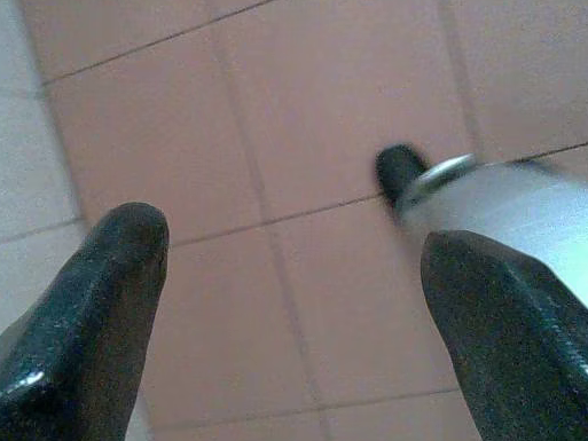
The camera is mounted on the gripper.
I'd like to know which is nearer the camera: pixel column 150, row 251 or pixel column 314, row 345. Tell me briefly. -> Pixel column 150, row 251.
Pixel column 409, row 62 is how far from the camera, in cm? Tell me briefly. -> 59.2 cm or so.
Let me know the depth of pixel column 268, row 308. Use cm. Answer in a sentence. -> I'd say 68.1 cm.
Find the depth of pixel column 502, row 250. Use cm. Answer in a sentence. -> I'd estimate 8.2 cm.
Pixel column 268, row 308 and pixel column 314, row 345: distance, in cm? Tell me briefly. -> About 8.5 cm apart.
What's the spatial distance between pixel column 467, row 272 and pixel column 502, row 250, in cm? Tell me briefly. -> Looks like 0.7 cm.
